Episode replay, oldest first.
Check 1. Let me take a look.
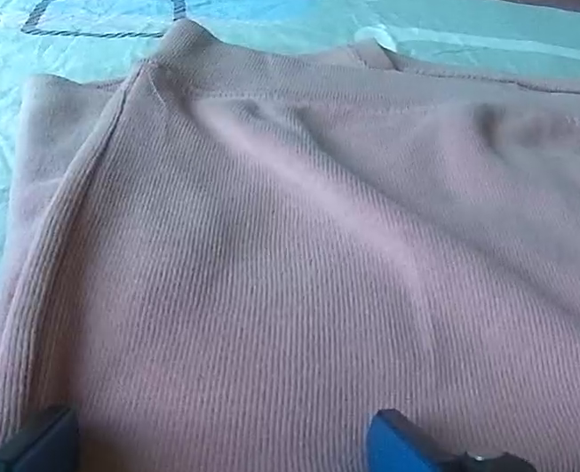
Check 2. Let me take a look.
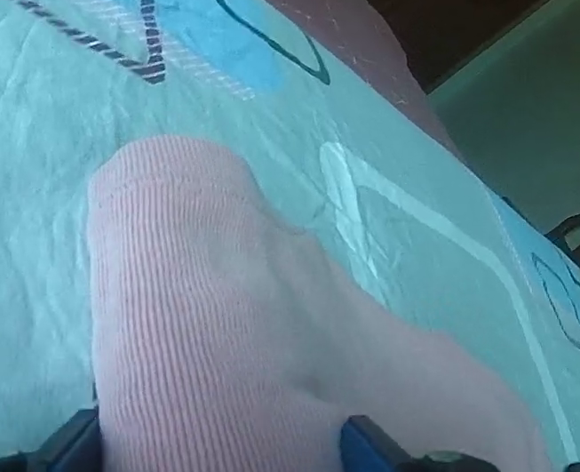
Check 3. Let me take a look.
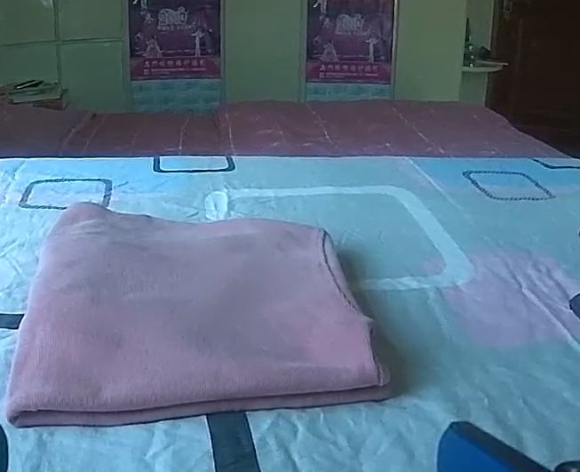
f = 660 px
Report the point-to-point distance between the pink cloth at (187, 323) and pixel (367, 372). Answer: 12.8 cm
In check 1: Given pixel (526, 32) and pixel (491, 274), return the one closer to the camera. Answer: pixel (491, 274)
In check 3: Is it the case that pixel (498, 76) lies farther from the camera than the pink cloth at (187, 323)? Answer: yes
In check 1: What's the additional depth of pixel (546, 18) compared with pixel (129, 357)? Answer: 37.4 cm
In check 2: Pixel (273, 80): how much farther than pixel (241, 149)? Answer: 8.0 cm
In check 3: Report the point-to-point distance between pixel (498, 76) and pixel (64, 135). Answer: 241.5 cm
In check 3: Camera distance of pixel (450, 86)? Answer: 298.1 cm
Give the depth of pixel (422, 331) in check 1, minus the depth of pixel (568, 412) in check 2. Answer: -29.1 cm
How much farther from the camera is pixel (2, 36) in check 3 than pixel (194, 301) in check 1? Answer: 237.7 cm
